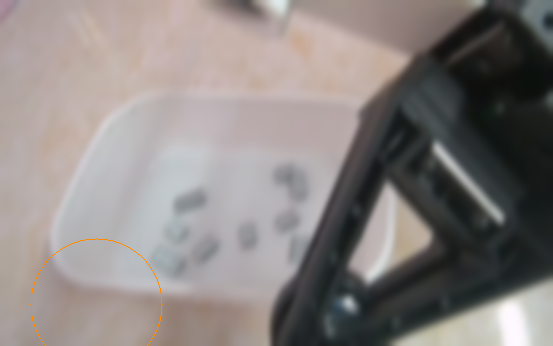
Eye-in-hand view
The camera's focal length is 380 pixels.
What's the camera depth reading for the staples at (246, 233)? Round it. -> about 33 centimetres
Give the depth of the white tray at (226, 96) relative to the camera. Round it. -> about 34 centimetres
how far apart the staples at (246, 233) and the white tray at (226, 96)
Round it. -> about 11 centimetres
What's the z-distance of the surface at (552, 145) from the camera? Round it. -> about 8 centimetres
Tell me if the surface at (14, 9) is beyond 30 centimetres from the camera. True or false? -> true
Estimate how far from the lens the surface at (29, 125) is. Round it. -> about 46 centimetres
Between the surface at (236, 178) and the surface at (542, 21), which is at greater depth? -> the surface at (236, 178)
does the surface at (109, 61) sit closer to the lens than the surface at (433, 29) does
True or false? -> false
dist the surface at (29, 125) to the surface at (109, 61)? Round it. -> about 11 centimetres
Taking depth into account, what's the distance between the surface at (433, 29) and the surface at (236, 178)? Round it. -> about 28 centimetres
